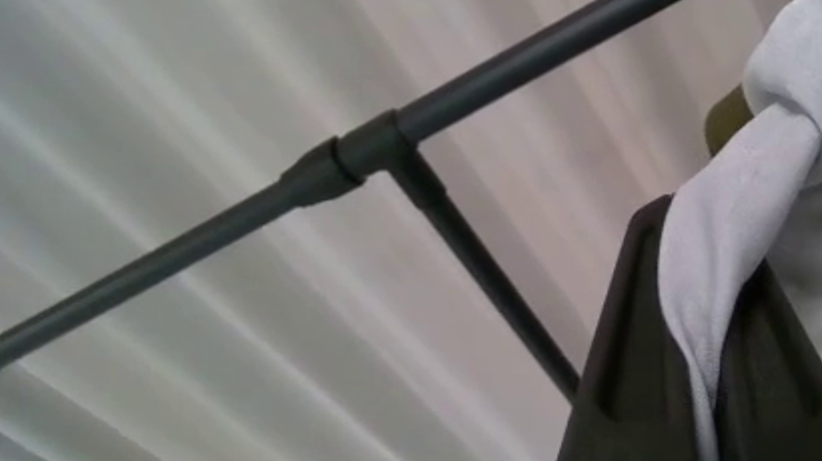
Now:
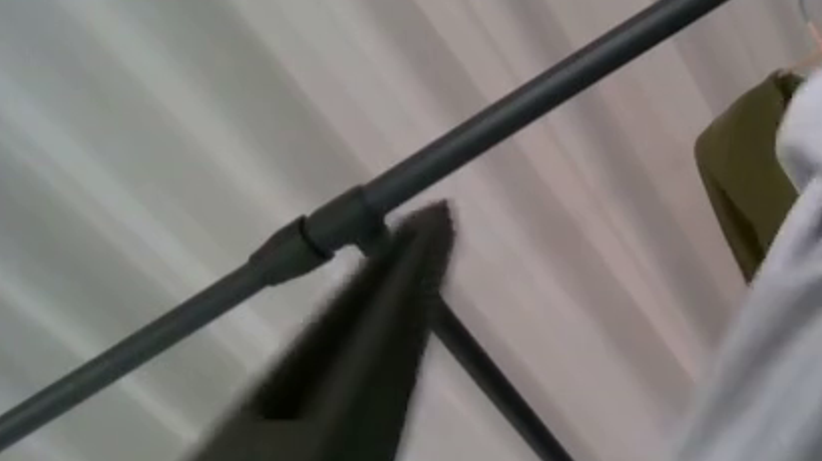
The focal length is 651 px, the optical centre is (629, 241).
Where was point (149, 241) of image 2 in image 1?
[187, 122]
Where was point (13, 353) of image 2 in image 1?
[58, 218]
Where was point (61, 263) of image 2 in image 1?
[102, 135]
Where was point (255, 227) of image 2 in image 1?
[292, 113]
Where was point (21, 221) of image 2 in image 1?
[63, 89]
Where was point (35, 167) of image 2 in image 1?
[76, 36]
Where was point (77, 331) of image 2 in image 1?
[117, 203]
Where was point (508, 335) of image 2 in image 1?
[533, 252]
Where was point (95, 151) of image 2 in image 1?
[135, 25]
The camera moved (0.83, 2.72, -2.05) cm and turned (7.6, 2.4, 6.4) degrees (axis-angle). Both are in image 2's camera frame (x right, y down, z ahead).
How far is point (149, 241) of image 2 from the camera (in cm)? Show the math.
In image 1: (187, 122)
Lens distortion: too large to triangulate
Depth by eye ≈ 101.8 cm
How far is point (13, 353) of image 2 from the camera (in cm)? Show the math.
In image 1: (58, 218)
Lens distortion: too large to triangulate
Depth by eye ≈ 102.5 cm
